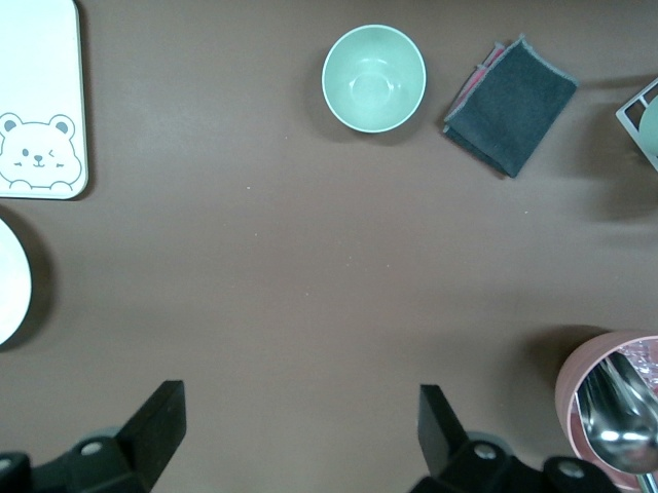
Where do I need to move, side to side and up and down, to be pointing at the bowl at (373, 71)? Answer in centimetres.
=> Just 6.6 cm to the right and 23.9 cm up.
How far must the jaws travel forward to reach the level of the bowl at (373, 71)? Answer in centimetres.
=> Roughly 35.7 cm.
